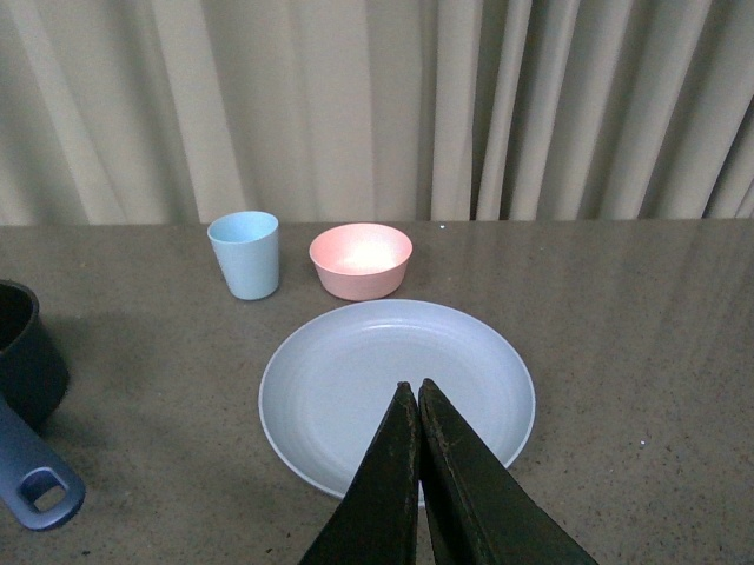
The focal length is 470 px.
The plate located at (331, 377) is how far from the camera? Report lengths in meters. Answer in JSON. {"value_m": 0.427}
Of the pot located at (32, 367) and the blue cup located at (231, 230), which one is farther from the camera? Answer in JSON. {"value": "blue cup"}
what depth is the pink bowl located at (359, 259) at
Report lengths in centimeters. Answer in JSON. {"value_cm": 59.5}
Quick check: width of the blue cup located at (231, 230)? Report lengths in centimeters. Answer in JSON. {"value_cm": 6.7}
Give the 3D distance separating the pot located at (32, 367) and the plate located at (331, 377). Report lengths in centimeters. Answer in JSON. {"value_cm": 24.5}
